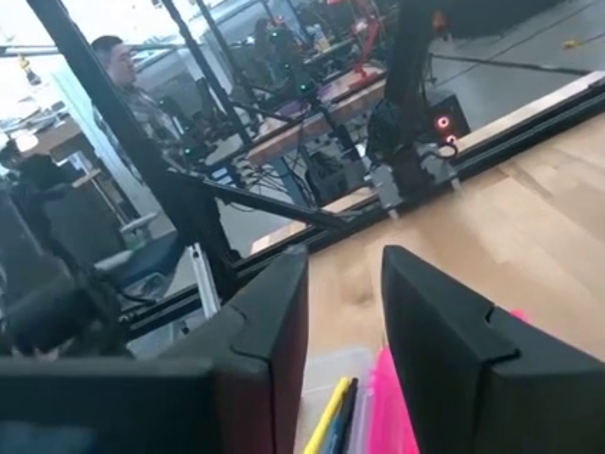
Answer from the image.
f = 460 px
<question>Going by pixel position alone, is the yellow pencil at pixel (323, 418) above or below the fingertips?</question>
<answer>In the picture, the yellow pencil at pixel (323, 418) is below the fingertips.</answer>
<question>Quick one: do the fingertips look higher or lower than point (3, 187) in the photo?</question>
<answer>In the photo, the fingertips appear lower than point (3, 187).</answer>
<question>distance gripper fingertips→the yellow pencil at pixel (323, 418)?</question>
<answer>About 35.4 centimeters from the yellow pencil at pixel (323, 418).</answer>
